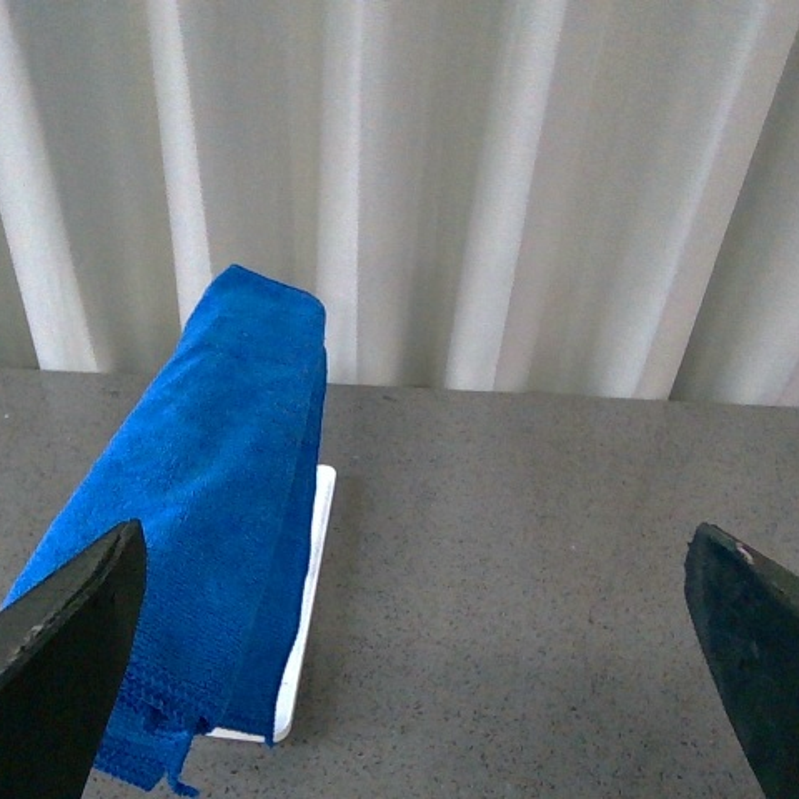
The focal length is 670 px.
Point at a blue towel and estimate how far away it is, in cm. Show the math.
Position in the image: (210, 461)
Edges: (71, 498), (309, 555)
Size in the image = sqrt((309 - 71)**2 + (555 - 498)**2) = 245 px
Real size ~ 12.3 cm
Distance = focal length * real size / size in the image = 670 * 12.3 / 245 = 33.6 cm
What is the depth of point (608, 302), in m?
0.681
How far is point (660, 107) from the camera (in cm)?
57.2
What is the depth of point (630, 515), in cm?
54.7
